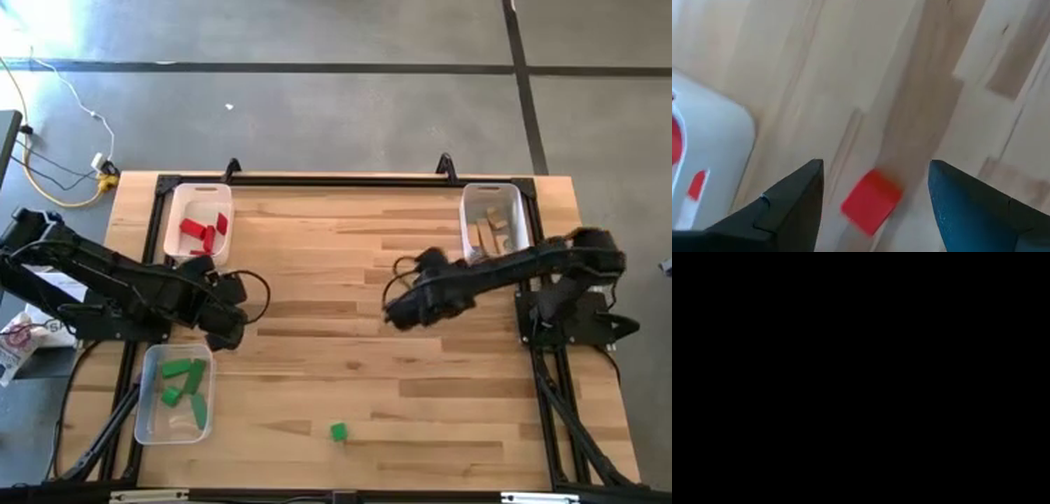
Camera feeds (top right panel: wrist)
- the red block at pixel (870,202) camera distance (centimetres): 20.1
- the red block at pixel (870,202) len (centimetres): 4.5
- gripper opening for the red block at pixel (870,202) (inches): 1.2
